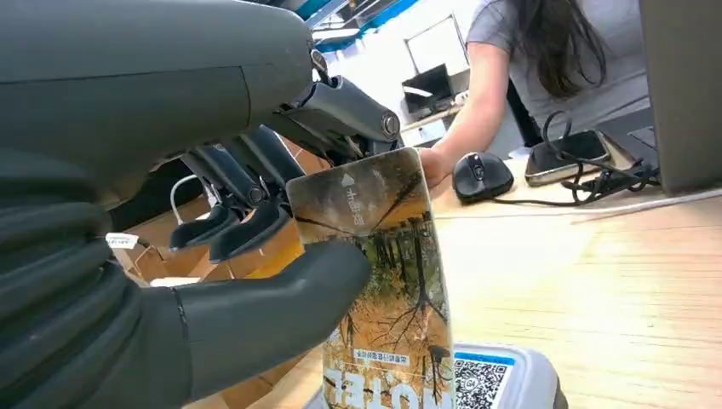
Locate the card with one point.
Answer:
(385, 282)

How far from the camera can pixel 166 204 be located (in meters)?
0.742

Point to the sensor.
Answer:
(503, 384)

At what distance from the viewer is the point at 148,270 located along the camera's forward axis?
1.053 feet

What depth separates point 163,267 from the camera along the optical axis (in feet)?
1.082
